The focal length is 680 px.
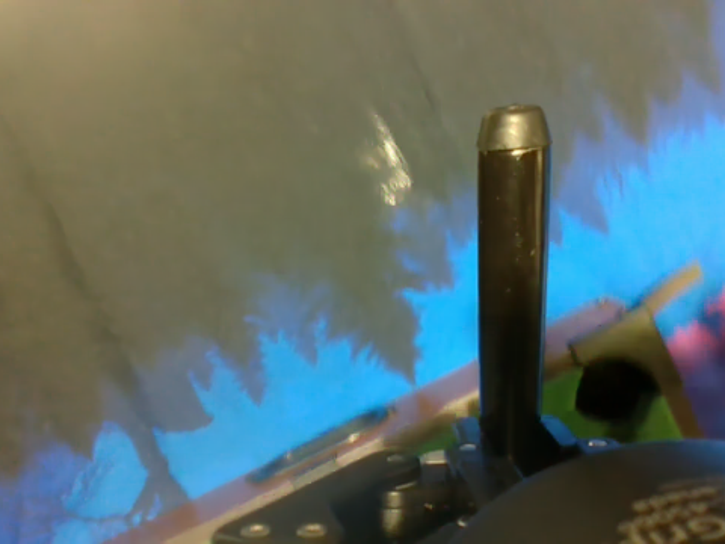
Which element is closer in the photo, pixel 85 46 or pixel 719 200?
pixel 719 200

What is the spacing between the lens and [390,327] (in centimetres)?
38.9

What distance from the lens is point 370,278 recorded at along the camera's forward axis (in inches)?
15.30

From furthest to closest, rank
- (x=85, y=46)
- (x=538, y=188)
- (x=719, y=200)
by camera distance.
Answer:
(x=85, y=46), (x=719, y=200), (x=538, y=188)

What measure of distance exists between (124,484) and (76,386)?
64 mm

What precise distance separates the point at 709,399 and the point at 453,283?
0.155 m

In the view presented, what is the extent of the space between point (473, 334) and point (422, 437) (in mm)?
91

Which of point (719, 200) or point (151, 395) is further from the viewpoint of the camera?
point (151, 395)

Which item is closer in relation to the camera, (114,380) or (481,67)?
(481,67)

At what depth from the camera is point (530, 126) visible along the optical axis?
0.407ft

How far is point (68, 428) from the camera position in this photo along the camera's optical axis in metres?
0.413

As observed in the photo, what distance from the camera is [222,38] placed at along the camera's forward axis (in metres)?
0.386

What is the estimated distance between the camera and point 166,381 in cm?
40.4

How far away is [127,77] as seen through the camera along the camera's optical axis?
39.4cm

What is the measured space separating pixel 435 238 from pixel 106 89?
20.5cm

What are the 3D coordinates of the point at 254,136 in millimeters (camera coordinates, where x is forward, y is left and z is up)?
(389, 61, 76)

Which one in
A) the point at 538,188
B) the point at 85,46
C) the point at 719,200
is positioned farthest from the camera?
the point at 85,46

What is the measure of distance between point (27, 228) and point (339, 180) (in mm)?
184

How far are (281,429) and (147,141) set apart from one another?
0.182 m

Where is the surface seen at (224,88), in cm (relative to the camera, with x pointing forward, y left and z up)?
(38.9, 7.7, 10.3)

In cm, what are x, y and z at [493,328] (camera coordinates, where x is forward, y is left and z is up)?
(13.7, -2.6, -1.1)

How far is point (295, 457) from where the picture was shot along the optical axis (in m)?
0.377

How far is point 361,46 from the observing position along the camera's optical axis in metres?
0.379
